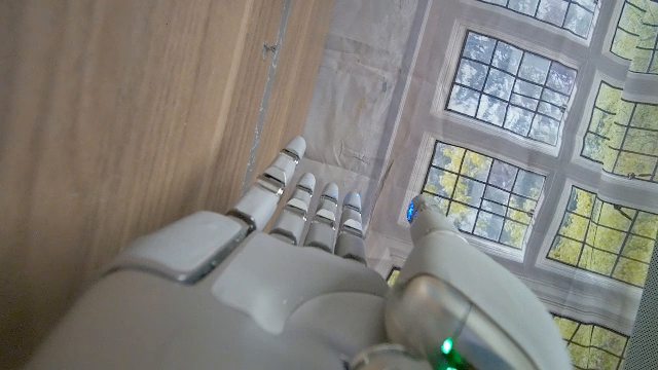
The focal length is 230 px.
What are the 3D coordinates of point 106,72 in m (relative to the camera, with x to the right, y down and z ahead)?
(-0.090, -0.044, 0.091)

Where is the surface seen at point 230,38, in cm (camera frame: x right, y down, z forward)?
(-7.5, -10.5, 16.7)

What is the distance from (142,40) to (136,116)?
0.102ft

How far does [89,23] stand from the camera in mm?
81

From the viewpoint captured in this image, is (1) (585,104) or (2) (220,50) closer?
(2) (220,50)

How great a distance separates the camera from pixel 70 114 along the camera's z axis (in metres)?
0.082

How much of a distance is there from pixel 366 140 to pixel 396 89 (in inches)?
4.72

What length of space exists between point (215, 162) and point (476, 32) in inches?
23.07

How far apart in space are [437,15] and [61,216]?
0.636m

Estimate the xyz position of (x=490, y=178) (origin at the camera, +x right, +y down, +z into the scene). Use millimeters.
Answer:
(347, -30, 502)

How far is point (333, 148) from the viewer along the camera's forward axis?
0.510 meters

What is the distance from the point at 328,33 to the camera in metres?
0.513

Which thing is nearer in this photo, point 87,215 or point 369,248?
point 87,215

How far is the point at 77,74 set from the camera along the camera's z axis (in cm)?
8.1

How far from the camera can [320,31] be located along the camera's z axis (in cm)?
44.4

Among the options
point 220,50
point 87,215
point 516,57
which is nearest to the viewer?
point 87,215

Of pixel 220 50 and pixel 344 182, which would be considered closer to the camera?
pixel 220 50

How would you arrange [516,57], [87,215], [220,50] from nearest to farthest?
[87,215] → [220,50] → [516,57]

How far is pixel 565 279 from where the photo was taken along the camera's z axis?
0.528 m

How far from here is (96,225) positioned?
101mm

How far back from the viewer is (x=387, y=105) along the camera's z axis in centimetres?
50.1

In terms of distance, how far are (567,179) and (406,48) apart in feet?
1.474
